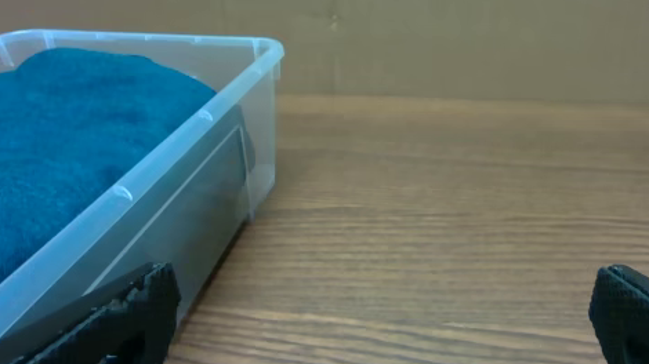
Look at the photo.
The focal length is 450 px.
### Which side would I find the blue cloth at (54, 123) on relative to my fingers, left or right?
Left.

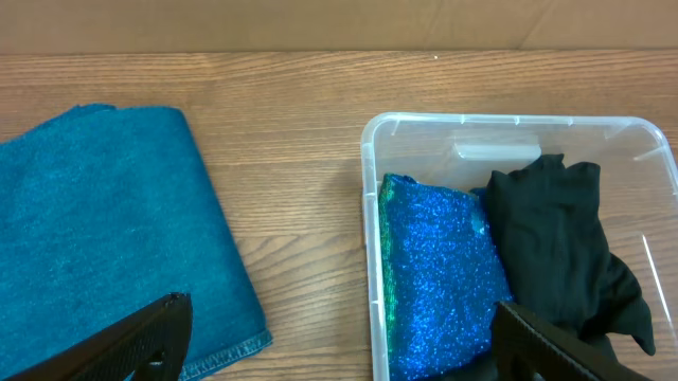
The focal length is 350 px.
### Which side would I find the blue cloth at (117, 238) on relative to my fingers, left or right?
Left.

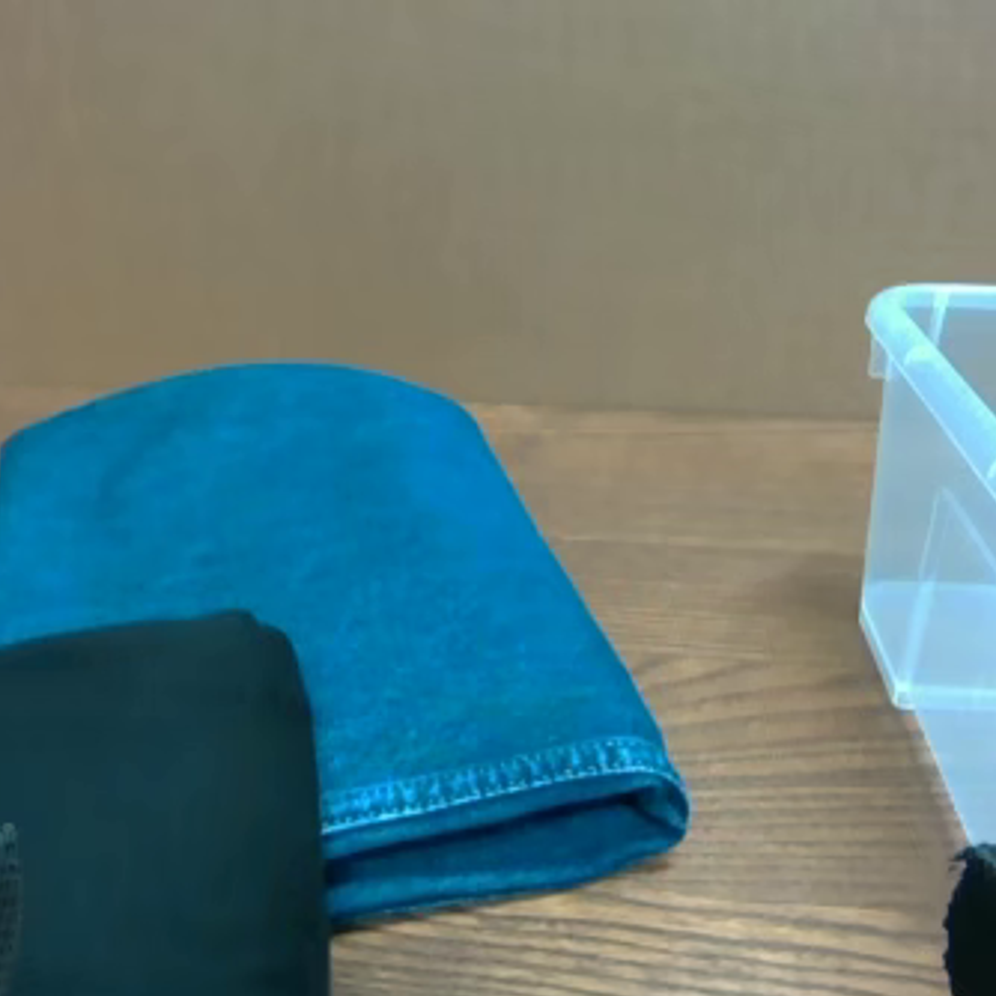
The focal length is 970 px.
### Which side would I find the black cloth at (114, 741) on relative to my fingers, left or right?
Left.

